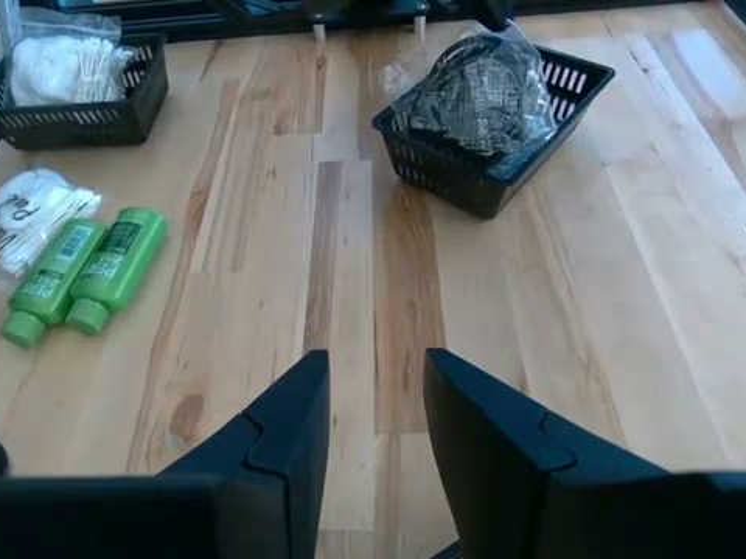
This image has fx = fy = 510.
Q1. A gripper heading camera-right to come level with the green bottle located at (114, 272) halts here. Which error is this, overshot or stopped short?
A1. overshot

Q2. Reading the camera's view from left to right, is the gripper reached before the green bottle located at (114, 272)?
A2. no

